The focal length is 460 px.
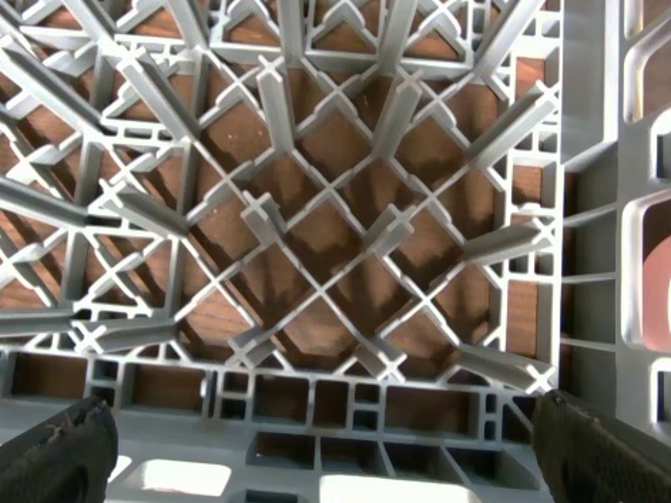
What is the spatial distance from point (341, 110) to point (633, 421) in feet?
0.66

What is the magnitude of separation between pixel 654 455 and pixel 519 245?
12.3cm

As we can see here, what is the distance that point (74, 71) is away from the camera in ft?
0.85

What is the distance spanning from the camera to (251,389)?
0.24m

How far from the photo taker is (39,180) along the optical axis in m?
0.24

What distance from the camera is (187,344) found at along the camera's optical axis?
249mm

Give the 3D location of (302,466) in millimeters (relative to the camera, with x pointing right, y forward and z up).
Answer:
(-16, 227, -107)

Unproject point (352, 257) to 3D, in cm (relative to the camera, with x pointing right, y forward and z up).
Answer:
(0.9, 25.6, -0.3)

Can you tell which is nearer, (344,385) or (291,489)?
(291,489)

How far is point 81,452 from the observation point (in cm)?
8.0

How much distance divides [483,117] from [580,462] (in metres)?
0.23

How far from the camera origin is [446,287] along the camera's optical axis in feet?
0.85

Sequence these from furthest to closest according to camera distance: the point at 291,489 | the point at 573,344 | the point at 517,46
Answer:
the point at 517,46 > the point at 573,344 > the point at 291,489

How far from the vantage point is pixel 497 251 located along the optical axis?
0.671 feet

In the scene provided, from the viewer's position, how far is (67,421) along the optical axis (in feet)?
0.25

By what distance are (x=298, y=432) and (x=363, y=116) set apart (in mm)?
175

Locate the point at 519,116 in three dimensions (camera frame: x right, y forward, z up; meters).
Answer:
(0.076, 0.194, 0.056)

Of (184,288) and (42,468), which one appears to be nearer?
(42,468)

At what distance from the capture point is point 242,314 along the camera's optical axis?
24.3 centimetres

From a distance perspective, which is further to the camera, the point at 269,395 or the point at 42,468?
the point at 269,395

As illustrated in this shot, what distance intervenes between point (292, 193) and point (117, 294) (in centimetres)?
10.9

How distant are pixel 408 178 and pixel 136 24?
0.18 metres

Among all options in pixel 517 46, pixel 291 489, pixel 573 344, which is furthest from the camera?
pixel 517 46
